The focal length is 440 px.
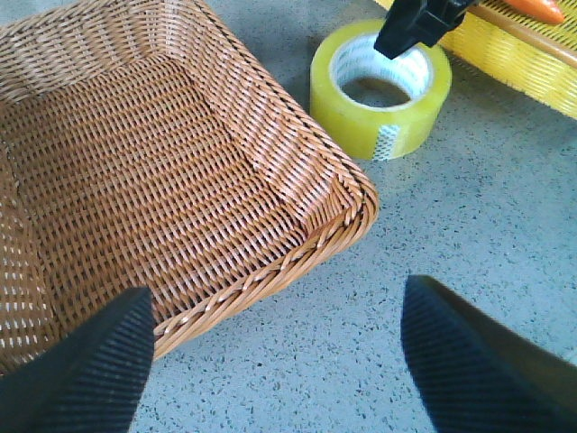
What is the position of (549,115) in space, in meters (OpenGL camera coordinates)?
(0.232, 0.072, -0.397)

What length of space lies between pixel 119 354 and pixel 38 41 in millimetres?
402

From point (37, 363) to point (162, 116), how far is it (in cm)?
34.1

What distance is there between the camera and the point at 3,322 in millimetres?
247

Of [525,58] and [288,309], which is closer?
[288,309]

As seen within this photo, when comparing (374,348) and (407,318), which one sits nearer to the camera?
(407,318)

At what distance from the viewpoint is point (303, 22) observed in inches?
19.78

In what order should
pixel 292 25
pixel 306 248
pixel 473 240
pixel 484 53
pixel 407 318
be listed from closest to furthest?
pixel 407 318
pixel 306 248
pixel 473 240
pixel 484 53
pixel 292 25

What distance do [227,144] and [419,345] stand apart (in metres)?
0.294

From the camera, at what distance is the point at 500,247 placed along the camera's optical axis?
1.051ft

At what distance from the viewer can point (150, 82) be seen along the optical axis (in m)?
0.419

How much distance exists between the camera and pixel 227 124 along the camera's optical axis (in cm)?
38.4

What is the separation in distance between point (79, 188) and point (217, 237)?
12.1 centimetres

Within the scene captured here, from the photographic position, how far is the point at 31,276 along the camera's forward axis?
0.293m

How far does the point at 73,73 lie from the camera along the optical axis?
42.1 cm

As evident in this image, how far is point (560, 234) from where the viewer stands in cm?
32.5

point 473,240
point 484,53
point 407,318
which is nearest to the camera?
point 407,318

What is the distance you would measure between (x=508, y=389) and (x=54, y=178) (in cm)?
36.1

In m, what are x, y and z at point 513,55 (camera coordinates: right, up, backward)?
(0.188, 0.118, -0.374)

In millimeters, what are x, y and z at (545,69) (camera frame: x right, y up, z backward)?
(205, 101, -357)

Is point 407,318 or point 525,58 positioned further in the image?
point 525,58

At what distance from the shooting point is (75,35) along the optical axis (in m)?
0.412

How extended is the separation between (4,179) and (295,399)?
272 millimetres
